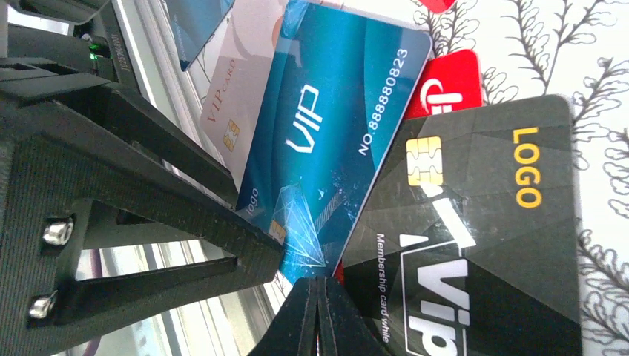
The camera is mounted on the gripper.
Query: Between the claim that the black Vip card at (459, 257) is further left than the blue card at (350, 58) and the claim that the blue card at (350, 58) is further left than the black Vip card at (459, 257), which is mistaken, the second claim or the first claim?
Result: The first claim
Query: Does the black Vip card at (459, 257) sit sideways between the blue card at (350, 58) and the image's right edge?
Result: Yes
